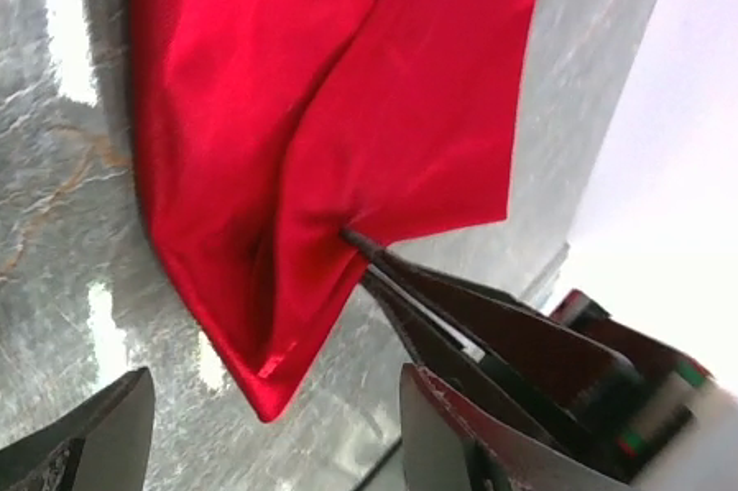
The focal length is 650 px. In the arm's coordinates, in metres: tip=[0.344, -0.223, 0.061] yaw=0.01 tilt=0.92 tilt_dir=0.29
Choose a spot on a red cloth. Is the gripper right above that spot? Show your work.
Red cloth: at (329, 51)
Where the gripper would land: (119, 294)
Gap right in the picture ≈ 0.088 m
Gap up in the picture ≈ 0.044 m
Picture right, in the arm's axes = (cos(yaw), sin(yaw)) = (cos(0.01), sin(0.01)) = (1.000, 0.010)
Picture up, in the arm's axes = (-sin(yaw), cos(yaw)) = (-0.010, 1.000)
Move = gap right × picture right + gap up × picture up = 0.088 × (1.000, 0.010) + 0.044 × (-0.010, 1.000) = (0.088, 0.045) m
Goal = tip + move = (0.344, -0.223) + (0.088, 0.045) = (0.432, -0.178) m
Length of the move = √(0.088² + 0.045²) = 0.099 m
Lined up (within 0.02 m)? 0.099 ≥ 0.02, so no
